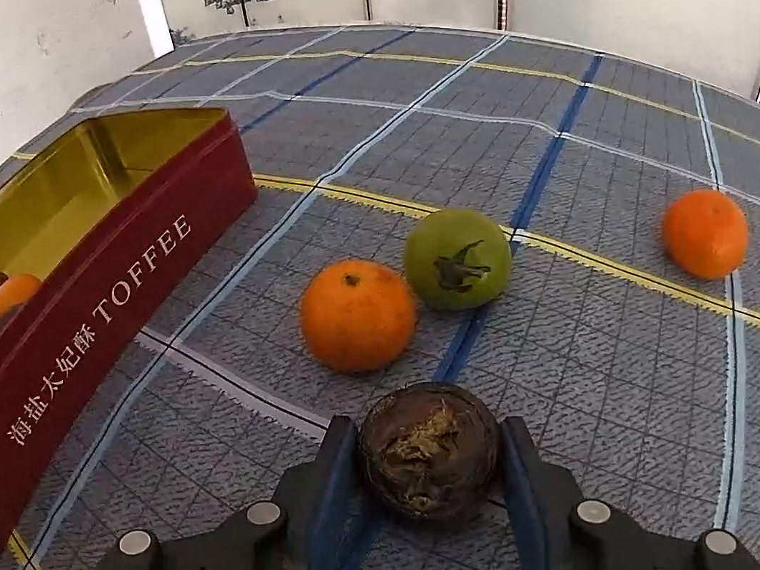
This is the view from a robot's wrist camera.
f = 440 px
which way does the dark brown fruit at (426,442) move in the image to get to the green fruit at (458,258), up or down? up
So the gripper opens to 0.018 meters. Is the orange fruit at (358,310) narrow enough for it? No.
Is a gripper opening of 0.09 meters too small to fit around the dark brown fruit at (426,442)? No.
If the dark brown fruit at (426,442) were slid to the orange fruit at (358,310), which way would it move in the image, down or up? up
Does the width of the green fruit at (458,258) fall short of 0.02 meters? No.
